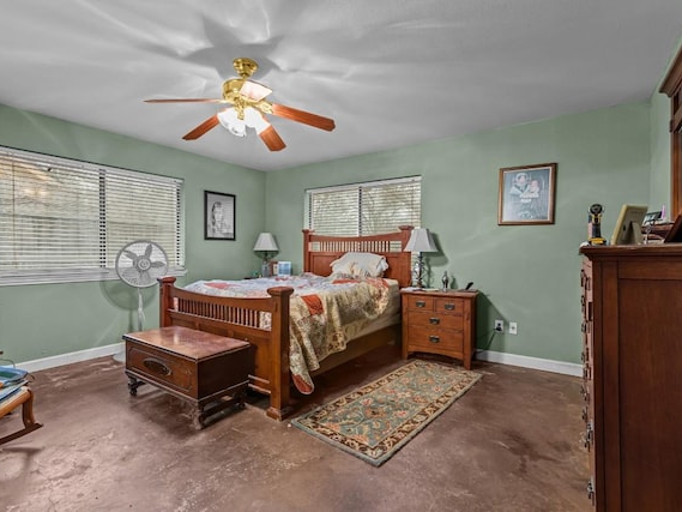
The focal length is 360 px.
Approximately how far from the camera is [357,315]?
10.6ft

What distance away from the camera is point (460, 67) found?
242cm

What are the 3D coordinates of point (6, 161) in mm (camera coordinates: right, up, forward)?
(-2950, 834, 3066)

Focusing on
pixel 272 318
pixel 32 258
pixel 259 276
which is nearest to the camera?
pixel 272 318

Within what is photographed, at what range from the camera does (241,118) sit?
2.36 meters

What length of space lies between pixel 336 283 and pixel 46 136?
3056 mm

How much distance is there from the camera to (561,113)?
3286mm

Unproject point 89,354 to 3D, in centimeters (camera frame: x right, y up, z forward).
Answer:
(-254, -99, 353)

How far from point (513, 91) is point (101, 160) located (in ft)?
12.8

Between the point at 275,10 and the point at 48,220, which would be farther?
the point at 48,220

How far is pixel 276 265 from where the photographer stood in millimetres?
5221

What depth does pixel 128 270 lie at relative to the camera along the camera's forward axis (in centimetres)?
342

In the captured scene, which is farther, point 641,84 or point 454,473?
point 641,84

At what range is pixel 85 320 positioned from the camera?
3.53 meters

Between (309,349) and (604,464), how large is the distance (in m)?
1.76

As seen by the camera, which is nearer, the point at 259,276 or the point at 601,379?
the point at 601,379

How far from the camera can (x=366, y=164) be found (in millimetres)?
4560

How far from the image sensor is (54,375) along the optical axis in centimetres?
307

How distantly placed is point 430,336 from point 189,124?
10.3 ft

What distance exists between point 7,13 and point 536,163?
398 centimetres

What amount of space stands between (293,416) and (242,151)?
127 inches

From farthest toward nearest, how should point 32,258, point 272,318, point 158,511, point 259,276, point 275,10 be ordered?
point 259,276 > point 32,258 > point 272,318 > point 275,10 > point 158,511

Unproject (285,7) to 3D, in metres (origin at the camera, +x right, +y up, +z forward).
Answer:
(-0.28, 1.25, 1.80)
